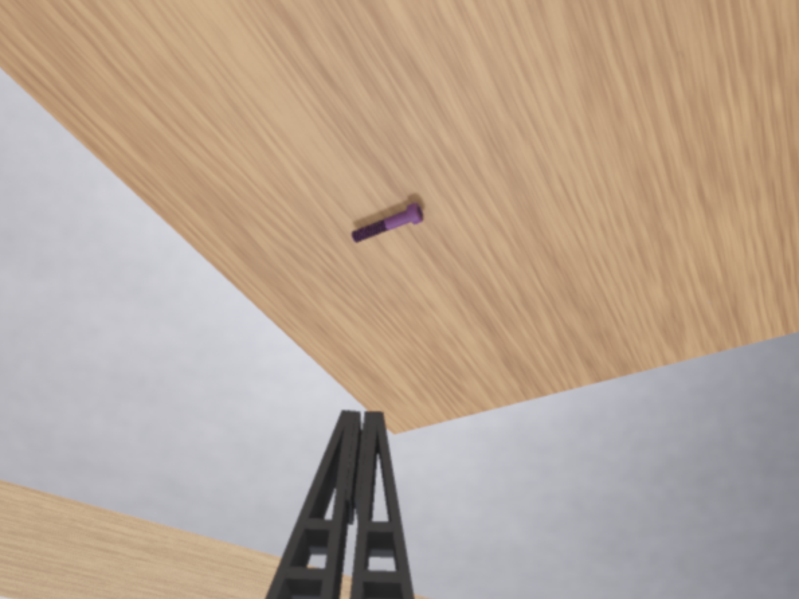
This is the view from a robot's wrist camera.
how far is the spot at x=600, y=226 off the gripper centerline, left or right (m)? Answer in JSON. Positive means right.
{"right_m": 0.077}
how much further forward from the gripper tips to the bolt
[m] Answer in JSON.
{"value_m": 0.106}
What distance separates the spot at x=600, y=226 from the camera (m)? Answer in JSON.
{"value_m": 0.213}
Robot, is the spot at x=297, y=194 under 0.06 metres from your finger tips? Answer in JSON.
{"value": false}
